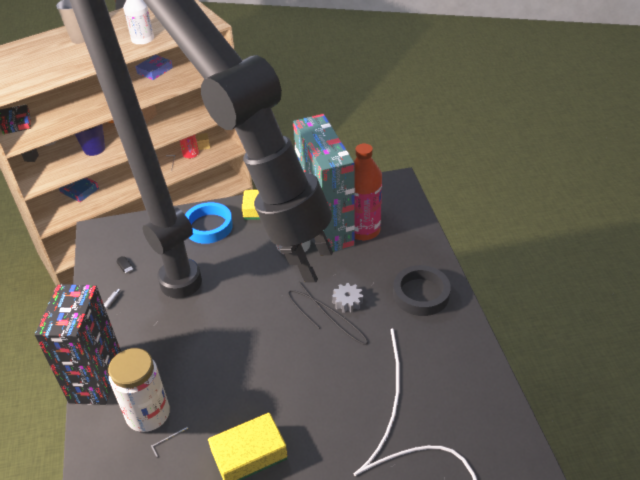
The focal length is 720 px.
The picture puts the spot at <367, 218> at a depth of 1.4 m.
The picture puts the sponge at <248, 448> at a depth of 1.0 m.
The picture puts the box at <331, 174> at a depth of 1.2 m.
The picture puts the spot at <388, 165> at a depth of 2.7 m.
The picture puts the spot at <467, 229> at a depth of 2.5 m.
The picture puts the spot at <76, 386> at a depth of 1.1 m.
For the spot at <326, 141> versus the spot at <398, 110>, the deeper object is the spot at <398, 110>.
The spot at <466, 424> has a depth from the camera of 1.1 m.
